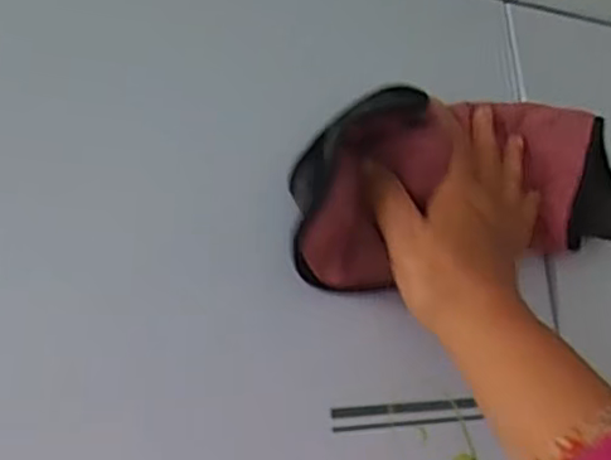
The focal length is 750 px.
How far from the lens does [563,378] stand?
1.179 ft

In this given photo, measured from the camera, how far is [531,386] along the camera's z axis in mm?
362

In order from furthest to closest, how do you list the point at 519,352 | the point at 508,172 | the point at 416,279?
the point at 508,172 > the point at 416,279 > the point at 519,352

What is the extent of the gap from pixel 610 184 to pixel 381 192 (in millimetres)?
200

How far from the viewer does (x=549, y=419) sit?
1.146 feet

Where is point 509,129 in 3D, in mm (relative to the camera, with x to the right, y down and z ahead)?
(139, -69, 513)

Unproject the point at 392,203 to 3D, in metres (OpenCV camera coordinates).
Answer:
(0.049, -0.015, 0.420)

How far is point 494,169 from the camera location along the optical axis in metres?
0.478

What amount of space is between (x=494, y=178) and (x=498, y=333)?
0.125 meters

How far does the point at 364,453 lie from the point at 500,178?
458mm

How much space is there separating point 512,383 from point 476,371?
23mm

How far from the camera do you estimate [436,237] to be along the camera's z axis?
409 millimetres

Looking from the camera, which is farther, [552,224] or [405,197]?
[552,224]

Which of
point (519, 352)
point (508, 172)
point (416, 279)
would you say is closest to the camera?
point (519, 352)

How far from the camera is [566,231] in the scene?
0.492m

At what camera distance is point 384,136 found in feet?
1.437

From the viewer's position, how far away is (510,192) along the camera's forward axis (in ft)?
1.563

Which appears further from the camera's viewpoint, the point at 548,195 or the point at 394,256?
the point at 548,195

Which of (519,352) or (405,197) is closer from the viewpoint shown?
(519,352)

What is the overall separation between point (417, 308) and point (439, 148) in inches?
3.75

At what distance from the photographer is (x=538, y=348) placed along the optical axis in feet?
1.226

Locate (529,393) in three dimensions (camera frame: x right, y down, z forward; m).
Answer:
(0.107, 0.078, 0.360)
